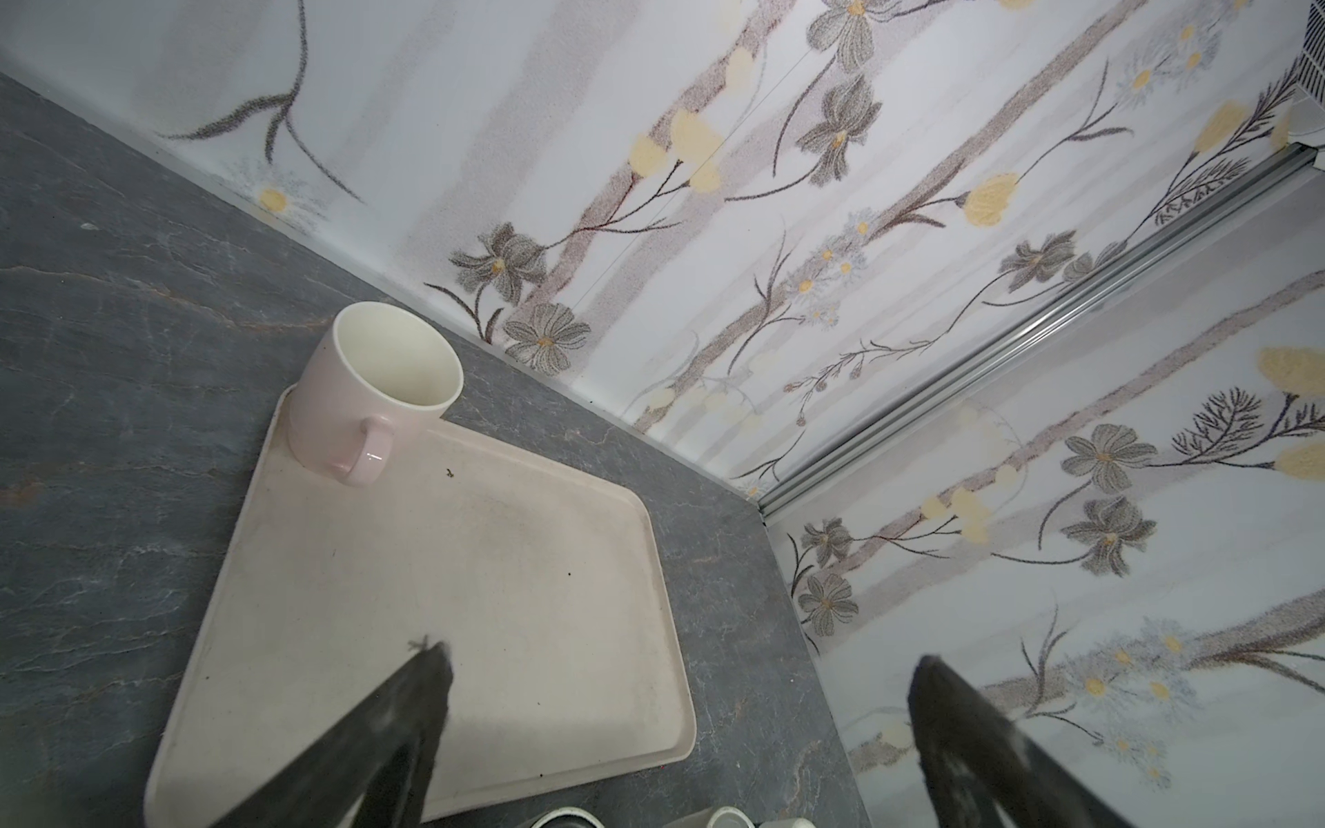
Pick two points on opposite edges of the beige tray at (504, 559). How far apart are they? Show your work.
Real size: about 37.1 cm
Opposite edges: (206, 613), (666, 595)
Size in pixels = sqrt((666 - 206)^2 + (613 - 595)^2) = 460 px
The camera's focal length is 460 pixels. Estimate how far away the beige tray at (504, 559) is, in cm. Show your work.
Depth = focal length * real size / size in pixels = 460 * 37.1 / 460 = 37.1 cm
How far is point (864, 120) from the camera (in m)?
0.520
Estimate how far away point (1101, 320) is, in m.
0.738
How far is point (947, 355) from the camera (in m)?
0.822
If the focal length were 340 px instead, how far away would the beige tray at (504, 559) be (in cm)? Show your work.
Depth = focal length * real size / size in pixels = 340 * 37.1 / 460 = 27.4 cm
